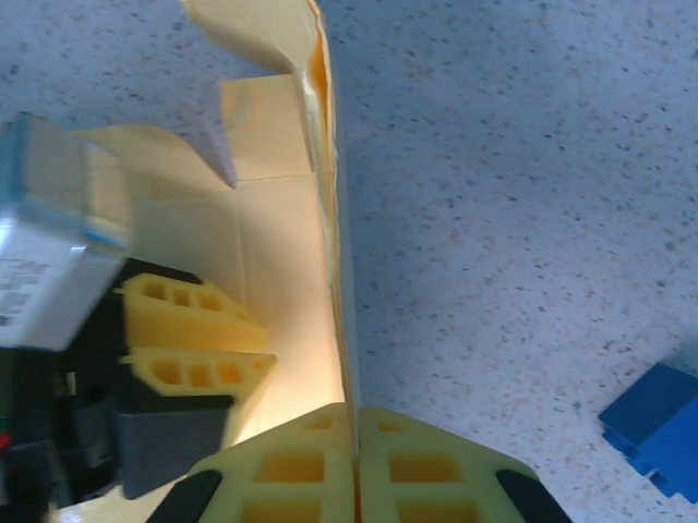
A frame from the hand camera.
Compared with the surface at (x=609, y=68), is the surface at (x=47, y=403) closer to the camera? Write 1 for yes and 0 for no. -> 1
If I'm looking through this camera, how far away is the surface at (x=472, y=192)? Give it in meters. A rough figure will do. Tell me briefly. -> The surface at (x=472, y=192) sits about 0.20 metres away.
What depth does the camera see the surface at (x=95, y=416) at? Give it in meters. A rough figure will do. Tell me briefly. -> 0.12 metres from the camera.
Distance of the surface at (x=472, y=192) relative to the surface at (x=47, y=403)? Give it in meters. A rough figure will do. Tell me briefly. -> I get 0.18 metres.
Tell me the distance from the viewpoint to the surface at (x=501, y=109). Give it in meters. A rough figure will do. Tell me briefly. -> 0.19 metres.
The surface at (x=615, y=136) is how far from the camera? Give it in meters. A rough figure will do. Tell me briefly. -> Depth: 0.19 metres.
